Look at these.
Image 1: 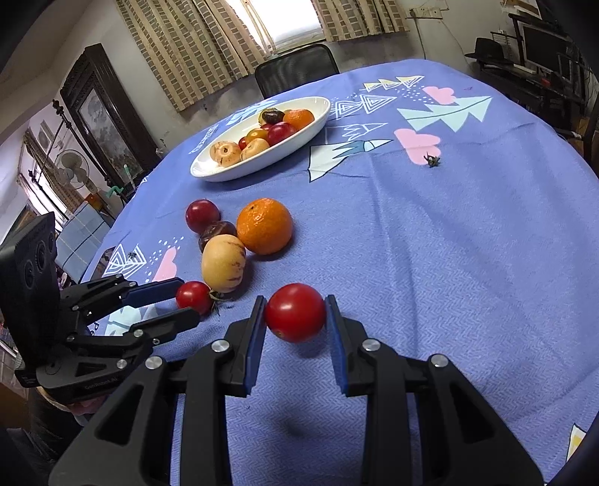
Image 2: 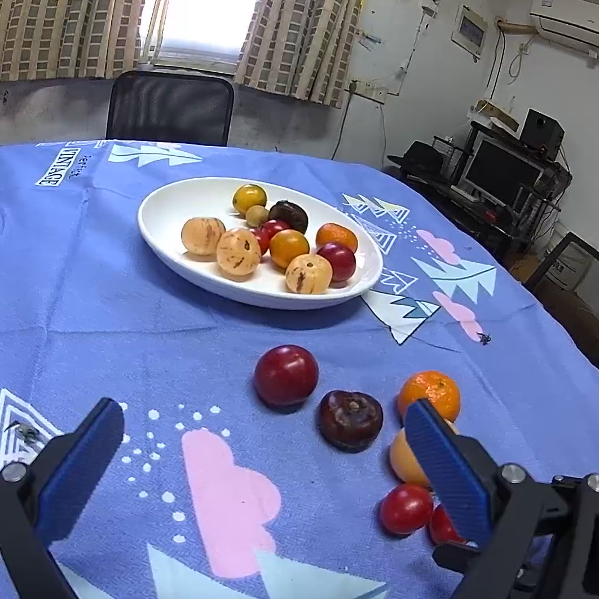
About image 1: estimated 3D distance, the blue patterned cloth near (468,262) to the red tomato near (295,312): 11.3 cm.
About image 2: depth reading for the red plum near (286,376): 20.4 cm.
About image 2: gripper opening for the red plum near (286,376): 4.1 cm.
